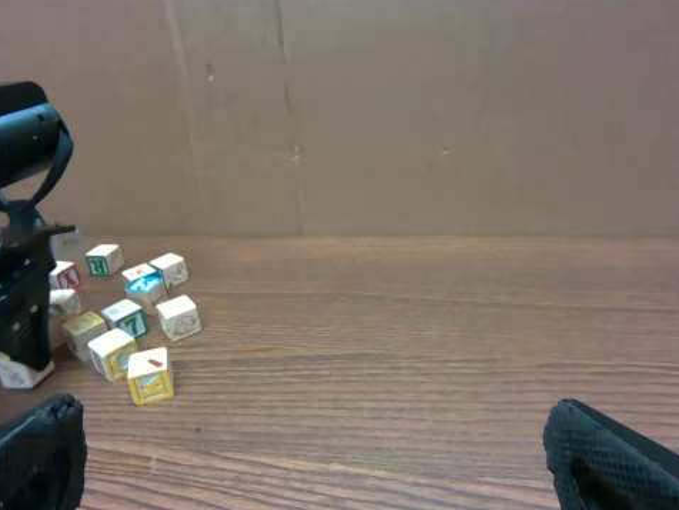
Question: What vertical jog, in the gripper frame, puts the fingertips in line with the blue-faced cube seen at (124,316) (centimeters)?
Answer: Down by 16.8 cm

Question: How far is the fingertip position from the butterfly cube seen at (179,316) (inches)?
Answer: Approx. 14.7 in

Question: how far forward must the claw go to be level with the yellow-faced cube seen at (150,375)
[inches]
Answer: Approx. 8.6 in

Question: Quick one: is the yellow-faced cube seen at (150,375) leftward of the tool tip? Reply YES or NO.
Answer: YES

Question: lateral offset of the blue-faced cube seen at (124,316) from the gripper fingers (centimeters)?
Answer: Left by 19.3 cm

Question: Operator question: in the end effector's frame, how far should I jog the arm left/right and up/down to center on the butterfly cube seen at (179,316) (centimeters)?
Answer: Left by 14.1 cm, down by 16.8 cm

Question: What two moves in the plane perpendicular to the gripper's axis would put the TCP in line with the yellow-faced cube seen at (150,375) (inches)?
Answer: Left by 5.5 in, down by 6.6 in

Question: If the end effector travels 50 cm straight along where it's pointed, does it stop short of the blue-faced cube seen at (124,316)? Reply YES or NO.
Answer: NO

